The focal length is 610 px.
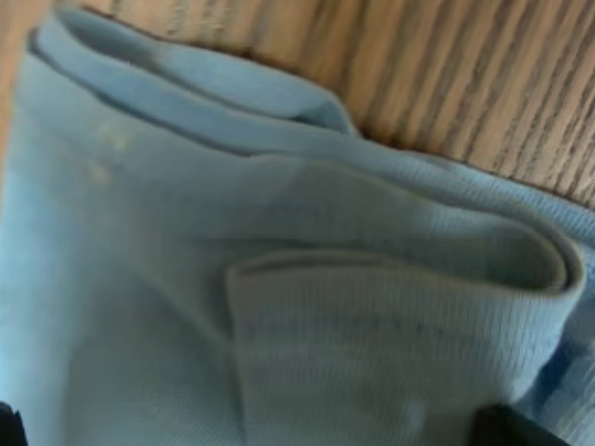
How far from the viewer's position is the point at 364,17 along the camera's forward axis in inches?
4.13

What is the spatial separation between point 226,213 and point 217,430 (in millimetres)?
43

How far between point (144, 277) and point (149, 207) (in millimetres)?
14

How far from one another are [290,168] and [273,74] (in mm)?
16

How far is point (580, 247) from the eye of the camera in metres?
0.105

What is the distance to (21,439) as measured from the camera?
94 mm

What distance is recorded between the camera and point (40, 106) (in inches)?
4.06

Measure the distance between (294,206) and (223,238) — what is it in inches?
0.55

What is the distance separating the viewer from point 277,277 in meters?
0.102

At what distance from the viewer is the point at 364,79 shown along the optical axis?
0.108 meters

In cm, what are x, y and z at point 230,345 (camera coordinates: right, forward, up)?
(-1.2, 11.2, -2.2)

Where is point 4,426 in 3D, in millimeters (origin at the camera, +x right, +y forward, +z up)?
(-43, 86, -30)

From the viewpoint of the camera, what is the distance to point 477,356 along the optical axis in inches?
3.67

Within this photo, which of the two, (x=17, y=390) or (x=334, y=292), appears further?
(x=17, y=390)

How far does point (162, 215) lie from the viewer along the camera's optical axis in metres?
0.107

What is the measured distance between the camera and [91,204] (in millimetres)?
108

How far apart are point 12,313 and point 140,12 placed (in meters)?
0.064

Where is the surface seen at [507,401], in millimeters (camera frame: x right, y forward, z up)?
(31, 94, -27)
